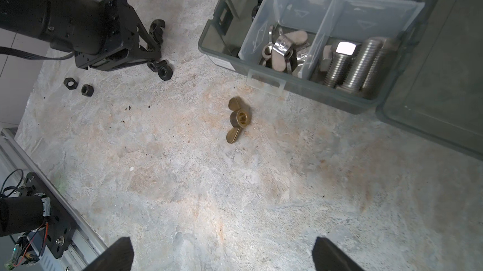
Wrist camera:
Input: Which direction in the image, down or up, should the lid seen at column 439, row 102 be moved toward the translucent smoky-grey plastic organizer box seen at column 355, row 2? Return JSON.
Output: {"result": "up"}
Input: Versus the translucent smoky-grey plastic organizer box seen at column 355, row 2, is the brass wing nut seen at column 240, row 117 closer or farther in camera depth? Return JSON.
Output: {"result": "farther"}
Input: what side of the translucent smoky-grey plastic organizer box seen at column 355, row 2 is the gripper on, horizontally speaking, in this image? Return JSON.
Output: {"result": "left"}
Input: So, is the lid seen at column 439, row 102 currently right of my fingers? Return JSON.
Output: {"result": true}
